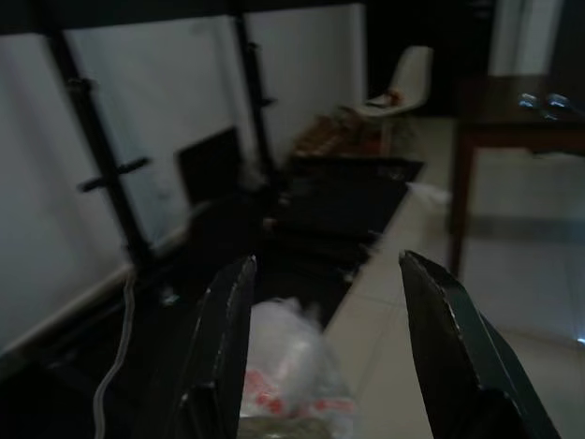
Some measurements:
* **point (414, 298) to point (463, 362) straight line (millimeters):** 30
* **point (487, 378) to point (517, 380) straight line (millimeters):** 5
* **point (207, 341) to point (517, 376) straight line (millimeters):** 57
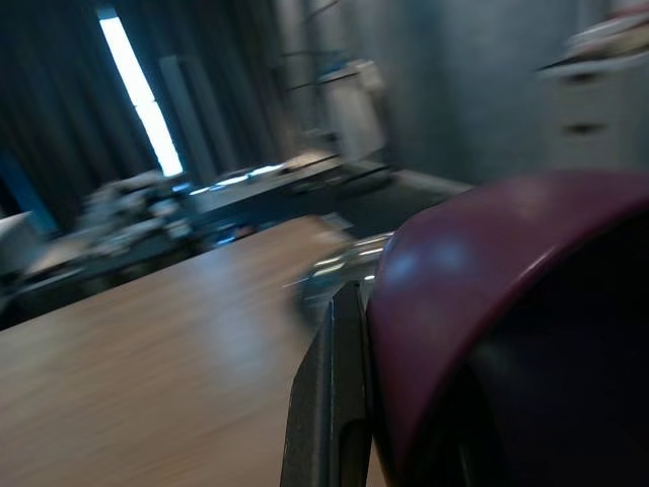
* **point (134, 467) to point (331, 311) straight line (millimeters):** 297
* **point (352, 399) to point (341, 308) straight line (millimeters):** 23
* **point (147, 466) to point (294, 415) straight line (millimeters):** 291
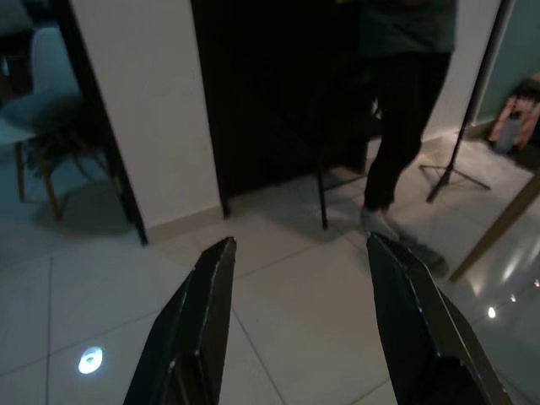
* **point (170, 373) to point (19, 384) straight line (millimeters):** 1133
* **point (488, 367) to point (95, 62) straight line (millimeters):** 1100
* **point (28, 389) to point (117, 105) straight line (millimeters):** 788
